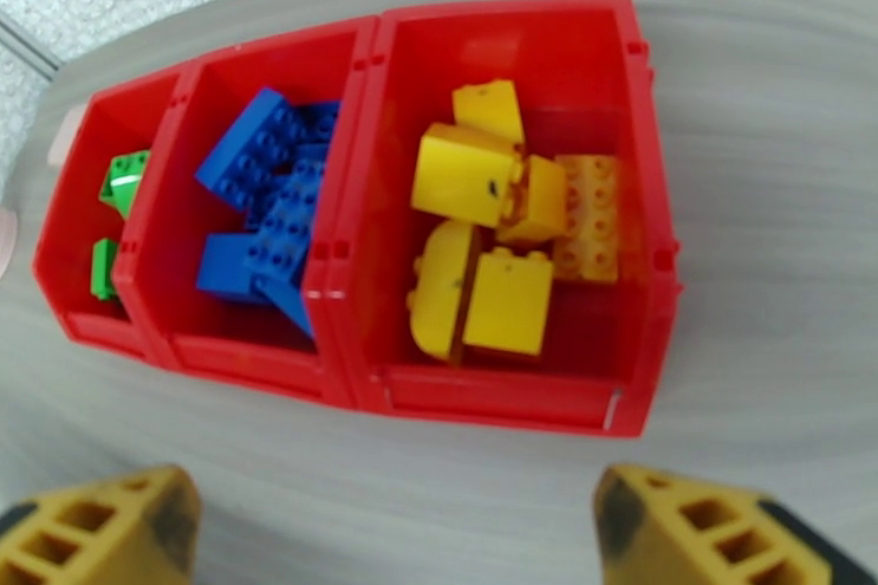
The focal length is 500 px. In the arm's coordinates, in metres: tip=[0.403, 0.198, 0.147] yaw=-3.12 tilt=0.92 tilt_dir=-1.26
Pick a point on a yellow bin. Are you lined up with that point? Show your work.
Yellow bin: pixel (643, 247)
Where the gripper would land if lowered vertically: (511, 467)
Offset right in the image ≈ 0.061 m
Offset up in the image ≈ 0.071 m
Image right, in the arm's axes = (cos(yaw), sin(yaw)) = (cos(-3.12), sin(-3.12)) = (-1.000, -0.022)
Image up, in the arm's axes = (-sin(yaw), cos(yaw)) = (0.022, -1.000)
Move = offset right × image right + offset up × image up = 0.061 × (-1.000, -0.022) + 0.071 × (0.022, -1.000) = (-0.059, -0.072) m
Target = tip + move = (0.403, 0.198) + (-0.059, -0.072) = (0.344, 0.126) m
Distance to move = √((-0.059)² + (-0.072)²) = 0.093 m
Lined up (within 0.02 m)? 0.093 ≥ 0.02, so no
